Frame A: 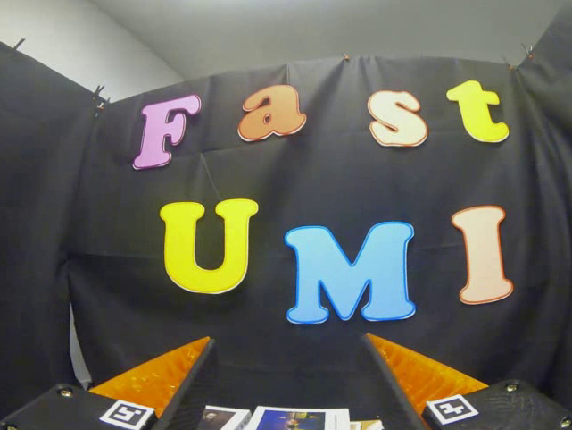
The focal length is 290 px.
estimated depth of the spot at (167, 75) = 205 cm
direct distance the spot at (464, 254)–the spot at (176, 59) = 250 cm
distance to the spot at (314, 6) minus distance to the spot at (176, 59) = -53 cm
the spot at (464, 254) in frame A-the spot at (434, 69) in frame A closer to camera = The spot at (464, 254) in frame A
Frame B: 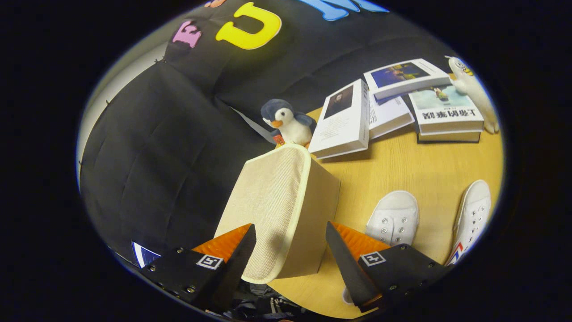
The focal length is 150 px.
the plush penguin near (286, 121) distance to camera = 42 cm
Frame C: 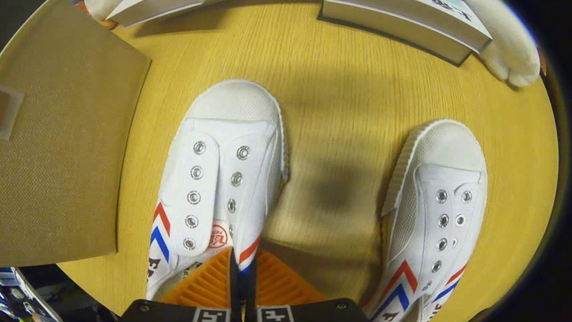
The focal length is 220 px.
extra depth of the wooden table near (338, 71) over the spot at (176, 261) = 6 cm
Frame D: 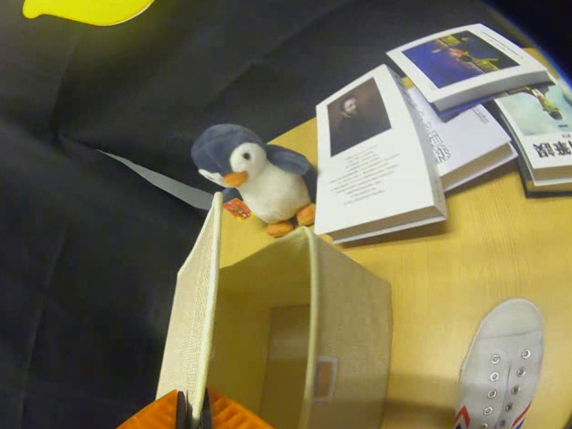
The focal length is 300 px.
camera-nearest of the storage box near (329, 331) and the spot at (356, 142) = The storage box near (329, 331)
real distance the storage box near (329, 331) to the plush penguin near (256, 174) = 28 cm
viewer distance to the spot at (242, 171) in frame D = 39 cm
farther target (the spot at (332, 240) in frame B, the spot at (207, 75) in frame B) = The spot at (207, 75) in frame B
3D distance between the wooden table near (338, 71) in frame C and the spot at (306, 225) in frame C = 15 cm
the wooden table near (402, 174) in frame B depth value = 23 cm
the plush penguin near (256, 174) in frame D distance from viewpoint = 41 cm
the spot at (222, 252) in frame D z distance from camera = 65 cm
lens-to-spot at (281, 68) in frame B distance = 50 cm
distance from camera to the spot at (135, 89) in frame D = 60 cm
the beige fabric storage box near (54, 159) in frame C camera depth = 10 cm
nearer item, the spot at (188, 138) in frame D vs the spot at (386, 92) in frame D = The spot at (386, 92) in frame D
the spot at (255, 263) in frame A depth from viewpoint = 85 cm
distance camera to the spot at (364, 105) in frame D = 39 cm
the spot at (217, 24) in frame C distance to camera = 20 cm
